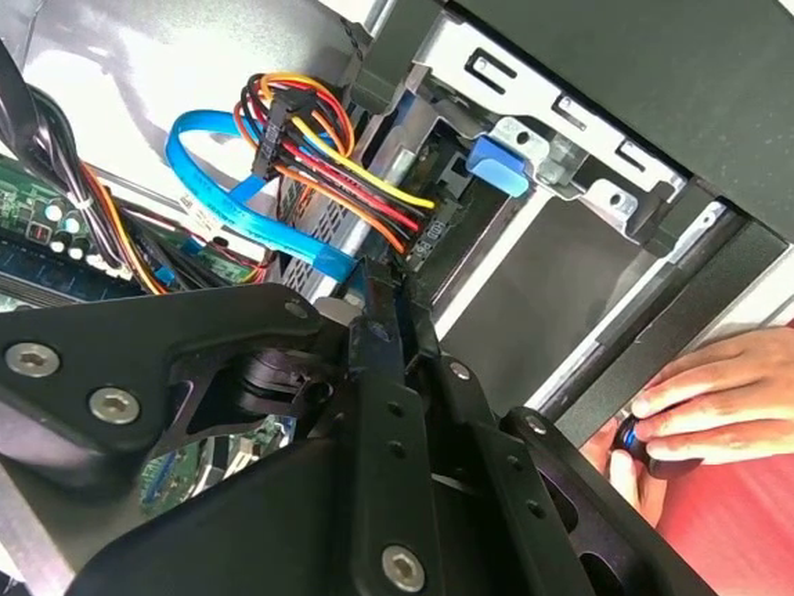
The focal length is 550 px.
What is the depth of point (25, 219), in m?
0.278
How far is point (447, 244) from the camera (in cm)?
16.3
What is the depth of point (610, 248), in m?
0.187
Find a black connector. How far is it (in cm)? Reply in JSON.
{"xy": [291, 104], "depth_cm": 13.9}
